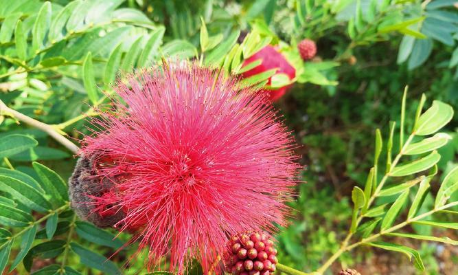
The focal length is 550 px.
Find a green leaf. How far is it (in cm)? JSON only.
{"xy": [402, 118], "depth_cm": 18.6}
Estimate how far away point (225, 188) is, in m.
0.170
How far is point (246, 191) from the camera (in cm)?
17.0
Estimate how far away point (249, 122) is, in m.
0.175
